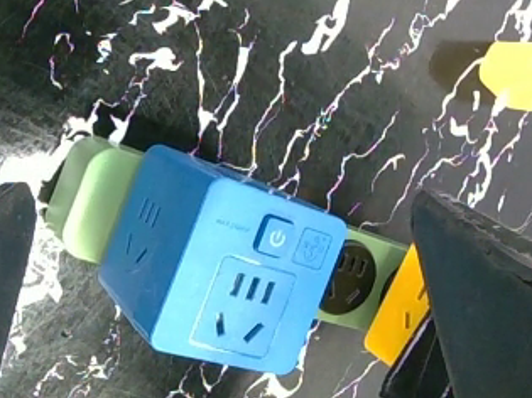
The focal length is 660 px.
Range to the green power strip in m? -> 0.253
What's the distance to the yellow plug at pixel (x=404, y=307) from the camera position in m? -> 0.299
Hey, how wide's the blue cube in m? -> 0.079
